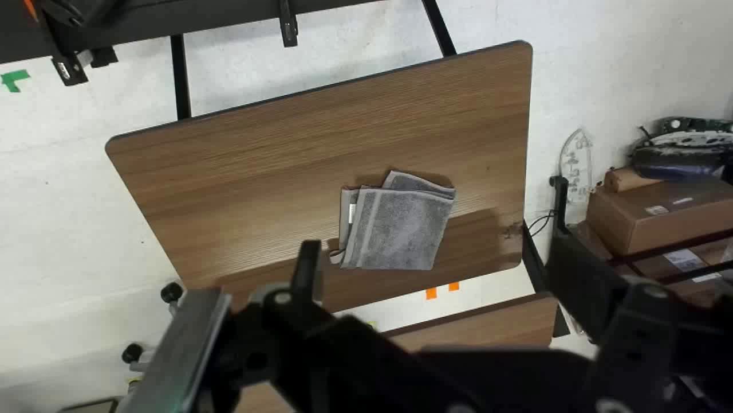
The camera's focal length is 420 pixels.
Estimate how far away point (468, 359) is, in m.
0.095
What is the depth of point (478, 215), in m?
0.771
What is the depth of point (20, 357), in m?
1.690
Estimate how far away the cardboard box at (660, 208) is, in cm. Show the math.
Actual size ≈ 22.3 cm
Opposite edges: (658, 183), (663, 245)
Apparent size = sqrt((663 - 658)^2 + (245 - 183)^2) = 62 px
Distance from the camera = focal length * actual size / apparent size = 420 * 22.3 / 62 = 151.1 cm
